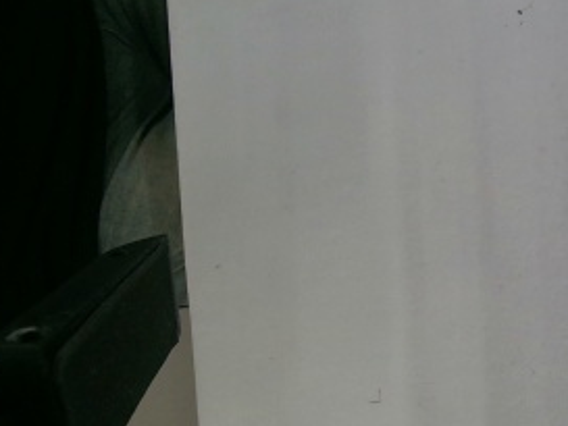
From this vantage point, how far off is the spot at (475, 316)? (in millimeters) The spot at (475, 316) sits about 207 millimeters away.
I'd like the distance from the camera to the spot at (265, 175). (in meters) Depth: 0.246 meters.
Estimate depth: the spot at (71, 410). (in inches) It's roughly 2.5 inches from the lens.
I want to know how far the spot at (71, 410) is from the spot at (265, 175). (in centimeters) Roughly 18.8 centimeters in a straight line.
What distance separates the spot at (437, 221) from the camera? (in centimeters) Depth: 21.5 centimeters.
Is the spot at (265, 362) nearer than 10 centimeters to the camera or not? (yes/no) No.
